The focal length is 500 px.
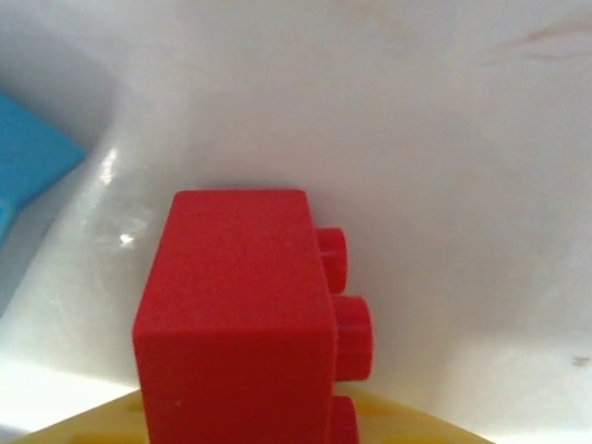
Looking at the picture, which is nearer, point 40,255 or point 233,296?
point 233,296

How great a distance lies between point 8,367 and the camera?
3.79 inches

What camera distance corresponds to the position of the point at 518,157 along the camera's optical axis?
0.071 m

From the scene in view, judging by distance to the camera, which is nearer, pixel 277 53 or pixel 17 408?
pixel 277 53

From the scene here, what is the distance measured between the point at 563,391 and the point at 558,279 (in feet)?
0.077

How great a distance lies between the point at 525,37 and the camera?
64mm

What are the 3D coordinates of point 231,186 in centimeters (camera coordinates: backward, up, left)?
(-7.5, 0.5, 1.0)

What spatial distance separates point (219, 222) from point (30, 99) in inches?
1.40

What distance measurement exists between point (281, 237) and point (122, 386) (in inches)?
2.24

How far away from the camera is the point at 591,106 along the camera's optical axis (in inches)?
2.65

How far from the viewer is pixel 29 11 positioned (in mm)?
65

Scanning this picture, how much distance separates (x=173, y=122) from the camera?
0.071 metres

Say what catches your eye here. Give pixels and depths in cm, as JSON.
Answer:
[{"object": "red lego", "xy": [236, 333], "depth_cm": 4.6}]

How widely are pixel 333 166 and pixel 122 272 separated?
0.041 meters

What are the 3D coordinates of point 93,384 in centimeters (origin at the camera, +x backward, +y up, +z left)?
(-9.6, -3.3, 4.1)

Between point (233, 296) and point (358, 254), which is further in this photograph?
point (358, 254)

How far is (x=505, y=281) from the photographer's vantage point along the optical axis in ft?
0.261

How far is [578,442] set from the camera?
0.093 m
